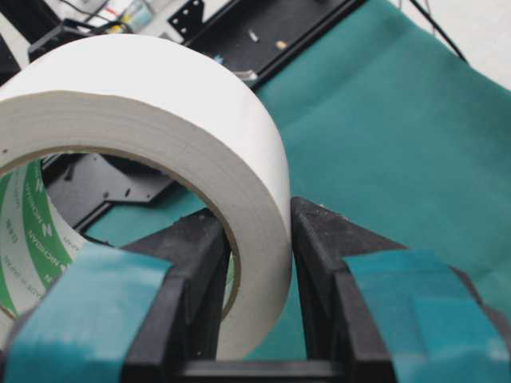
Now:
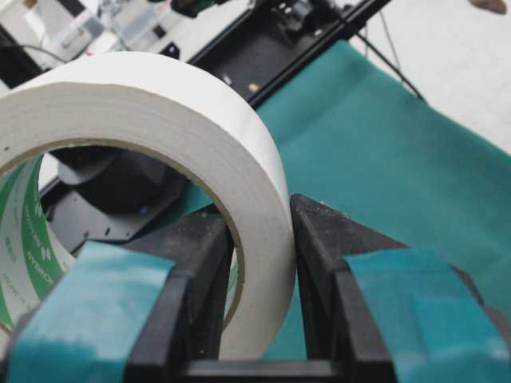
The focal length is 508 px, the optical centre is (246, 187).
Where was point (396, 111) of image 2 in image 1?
[434, 71]
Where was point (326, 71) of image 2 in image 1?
[360, 28]
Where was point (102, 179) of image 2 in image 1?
hidden
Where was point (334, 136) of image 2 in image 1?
[366, 97]
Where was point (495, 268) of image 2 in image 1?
out of view
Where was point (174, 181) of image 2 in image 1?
hidden
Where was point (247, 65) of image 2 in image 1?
[275, 20]
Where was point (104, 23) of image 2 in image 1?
out of view
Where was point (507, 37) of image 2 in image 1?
out of view
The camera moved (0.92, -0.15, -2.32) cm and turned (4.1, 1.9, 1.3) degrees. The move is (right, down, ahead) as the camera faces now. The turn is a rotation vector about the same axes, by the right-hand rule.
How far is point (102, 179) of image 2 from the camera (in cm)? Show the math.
Same point in image 1: hidden, so can't triangulate
Depth by eye ≈ 61.4 cm
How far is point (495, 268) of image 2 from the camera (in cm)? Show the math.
Same point in image 1: out of view, so can't triangulate
Depth by eye ≈ 43.5 cm
